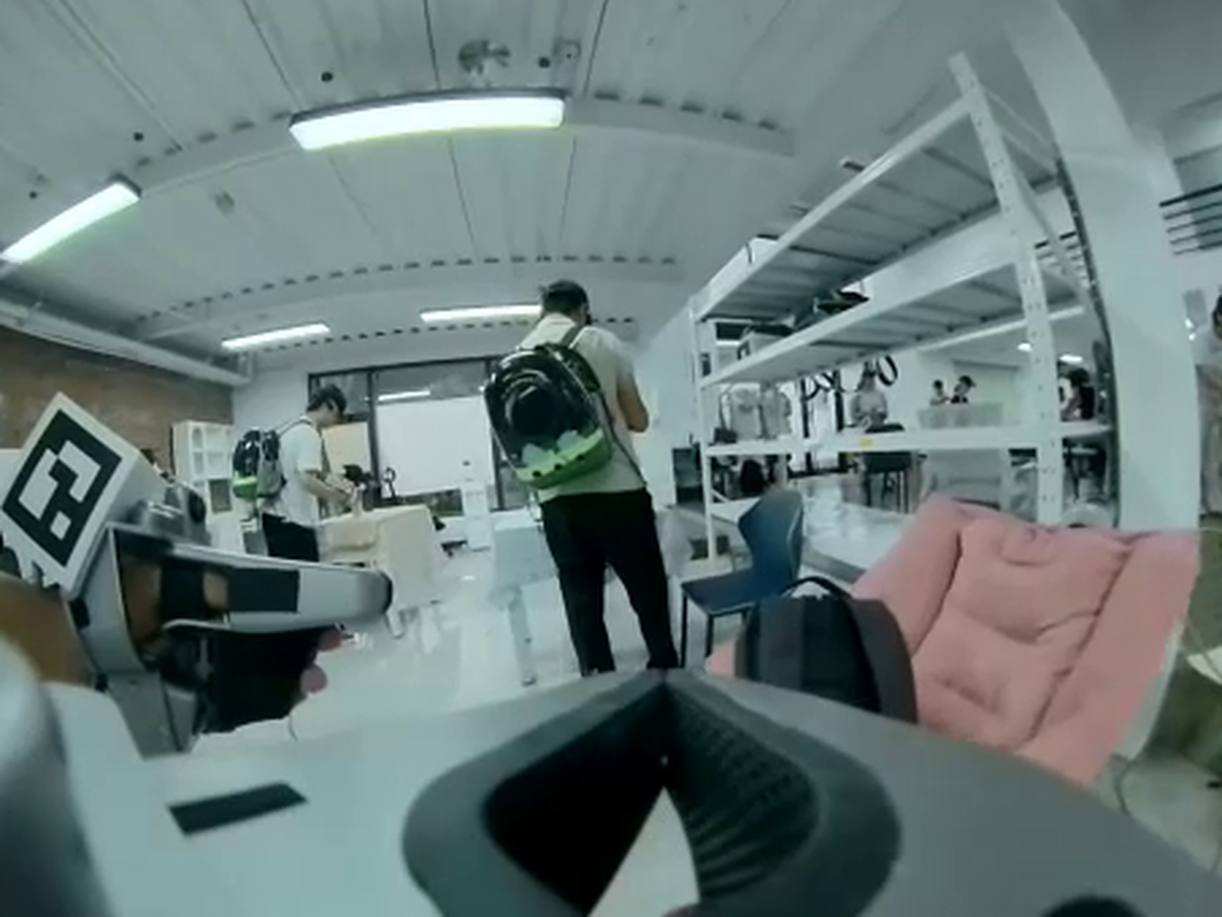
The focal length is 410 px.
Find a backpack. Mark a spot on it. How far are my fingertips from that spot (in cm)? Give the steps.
Where the fingertips would meet: at (646, 655), depth ≈ 10.7 cm
Backpack: at (544, 398), depth ≈ 108.7 cm
Forward = object depth - fingertip depth = 108.7 - 10.7 = 98.0 cm
Right of the fingertips ≈ -34.4 cm
Down from the fingertips ≈ -23.1 cm
Distance = √(forward² + right² + down²) = √(98.0² + (-34.4)² + (-23.1)²) = 106.4 cm
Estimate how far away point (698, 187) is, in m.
2.545
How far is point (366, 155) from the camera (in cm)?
164.2
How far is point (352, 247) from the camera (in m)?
2.472
